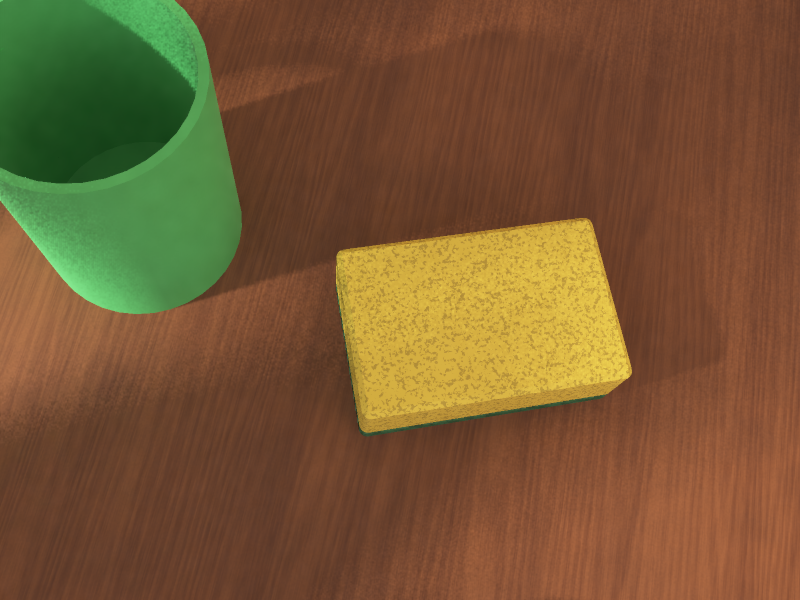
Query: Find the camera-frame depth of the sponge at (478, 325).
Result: 0.290 m, roughly.
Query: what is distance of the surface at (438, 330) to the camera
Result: I'd estimate 0.289 m.
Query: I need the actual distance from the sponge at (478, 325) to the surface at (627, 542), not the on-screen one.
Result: Roughly 0.093 m.
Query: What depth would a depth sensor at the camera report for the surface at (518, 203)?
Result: About 0.343 m from the camera.
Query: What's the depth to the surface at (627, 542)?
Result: 0.302 m from the camera.
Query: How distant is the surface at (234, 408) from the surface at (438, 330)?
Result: It's about 0.079 m.
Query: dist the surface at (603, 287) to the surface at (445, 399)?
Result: ~0.069 m
